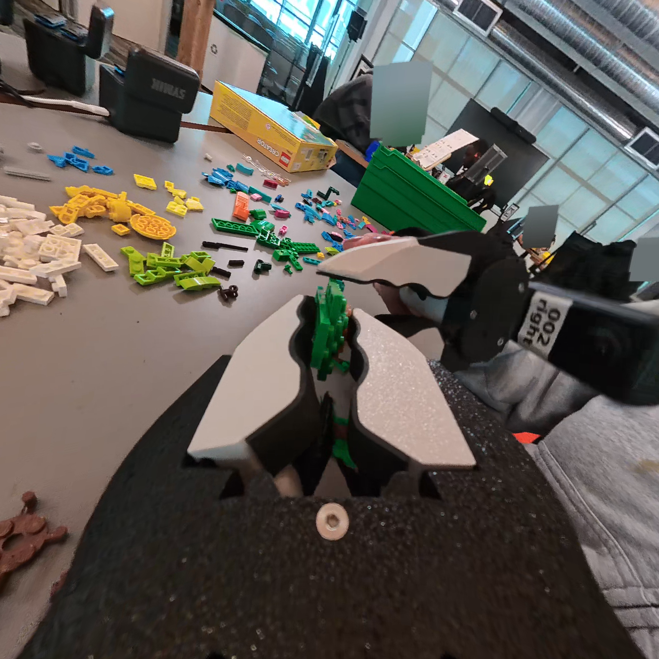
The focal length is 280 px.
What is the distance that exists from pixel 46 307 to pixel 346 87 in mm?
2178

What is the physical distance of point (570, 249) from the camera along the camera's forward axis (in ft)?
7.37

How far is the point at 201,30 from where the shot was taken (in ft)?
8.63

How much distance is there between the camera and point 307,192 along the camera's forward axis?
20.29 inches

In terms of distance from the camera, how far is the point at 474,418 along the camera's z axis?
2.89 inches

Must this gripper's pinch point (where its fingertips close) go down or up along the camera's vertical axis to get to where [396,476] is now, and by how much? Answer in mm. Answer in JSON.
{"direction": "down", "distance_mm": 42}

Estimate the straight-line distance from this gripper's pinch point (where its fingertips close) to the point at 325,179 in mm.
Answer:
636

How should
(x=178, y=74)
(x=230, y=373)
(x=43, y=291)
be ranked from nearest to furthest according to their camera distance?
(x=230, y=373), (x=43, y=291), (x=178, y=74)

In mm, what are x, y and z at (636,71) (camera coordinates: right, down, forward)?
(3686, -3096, 3319)

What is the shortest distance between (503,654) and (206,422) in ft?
0.22

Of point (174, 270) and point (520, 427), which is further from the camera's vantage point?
point (520, 427)

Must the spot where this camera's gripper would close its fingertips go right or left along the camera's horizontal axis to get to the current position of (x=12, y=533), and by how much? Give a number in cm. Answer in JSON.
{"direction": "left", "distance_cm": 10.6}

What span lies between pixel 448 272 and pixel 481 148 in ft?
12.09

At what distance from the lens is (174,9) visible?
11.986 feet

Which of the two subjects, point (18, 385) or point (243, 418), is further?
point (18, 385)

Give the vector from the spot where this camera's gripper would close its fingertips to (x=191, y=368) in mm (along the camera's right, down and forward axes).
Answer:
(-84, 34, 25)

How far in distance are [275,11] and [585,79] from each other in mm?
4737

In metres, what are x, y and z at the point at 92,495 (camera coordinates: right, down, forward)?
(-0.095, 0.066, 0.110)

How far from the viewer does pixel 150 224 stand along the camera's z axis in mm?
226

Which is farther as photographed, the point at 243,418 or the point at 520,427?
the point at 520,427

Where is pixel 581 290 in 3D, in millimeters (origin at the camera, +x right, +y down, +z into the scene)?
(1791, -279, 1964)

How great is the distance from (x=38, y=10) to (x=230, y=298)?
452.3cm

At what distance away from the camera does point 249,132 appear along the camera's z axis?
21.02 inches

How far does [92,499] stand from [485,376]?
1.121 feet

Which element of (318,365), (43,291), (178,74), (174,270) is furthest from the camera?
(178,74)

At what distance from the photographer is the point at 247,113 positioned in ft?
1.70

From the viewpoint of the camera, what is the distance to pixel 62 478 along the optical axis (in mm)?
109
